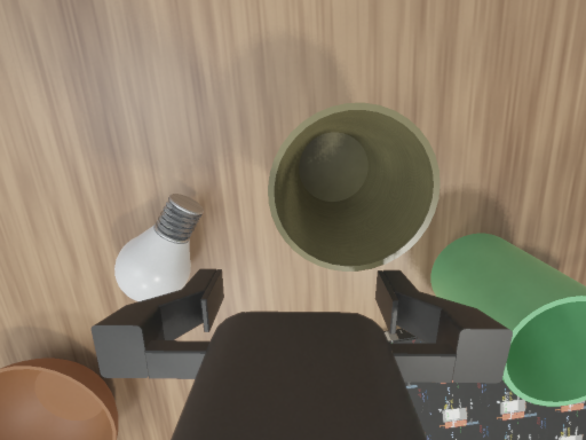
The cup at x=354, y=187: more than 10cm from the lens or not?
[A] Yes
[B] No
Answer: [A] Yes
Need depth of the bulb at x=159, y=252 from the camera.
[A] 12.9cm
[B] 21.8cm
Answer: [B] 21.8cm
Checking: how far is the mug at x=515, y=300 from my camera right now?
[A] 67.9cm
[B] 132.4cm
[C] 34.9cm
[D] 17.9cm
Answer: [D] 17.9cm
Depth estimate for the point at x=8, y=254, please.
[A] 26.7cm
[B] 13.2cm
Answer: [A] 26.7cm
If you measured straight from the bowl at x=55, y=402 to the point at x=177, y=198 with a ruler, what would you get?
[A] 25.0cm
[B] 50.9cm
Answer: [A] 25.0cm
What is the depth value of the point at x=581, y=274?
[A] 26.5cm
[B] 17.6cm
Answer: [A] 26.5cm
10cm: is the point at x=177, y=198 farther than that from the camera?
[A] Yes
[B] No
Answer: [A] Yes
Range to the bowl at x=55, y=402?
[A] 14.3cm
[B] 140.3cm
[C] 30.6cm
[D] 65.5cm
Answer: [C] 30.6cm
